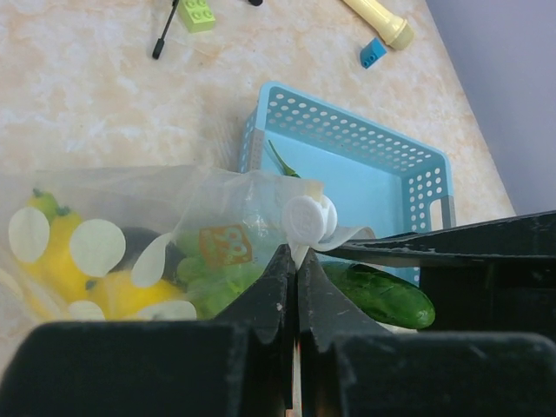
Q1. Between pixel (x=317, y=84) and pixel (x=347, y=165), what's the distance? Use centimeters. Round it.
A1. Around 13 cm.

Q2. Taking 20 cm as the threshold, is pixel (x=90, y=165) beyond it from the camera?
A2. Yes.

Q3. the depth at pixel (x=339, y=39)? Use centimeters. Round it.
A3. Around 61 cm.

Q4. What is the depth value of pixel (x=317, y=84)? Use centimeters. Round it.
A4. Around 56 cm.

Q5. Depth of pixel (x=106, y=39) from the viewer? Use centimeters. Round it.
A5. Around 43 cm.

Q6. How far are pixel (x=90, y=165) and pixel (x=106, y=39) from each other? Use centimeters. Round it.
A6. Around 15 cm.

Q7. Check if pixel (x=379, y=180) is closer to camera than pixel (x=8, y=327).
A7. No.

Q8. Calculate the distance from pixel (x=379, y=180) to pixel (x=8, y=327). Use centimeters. Round it.
A8. Around 47 cm.

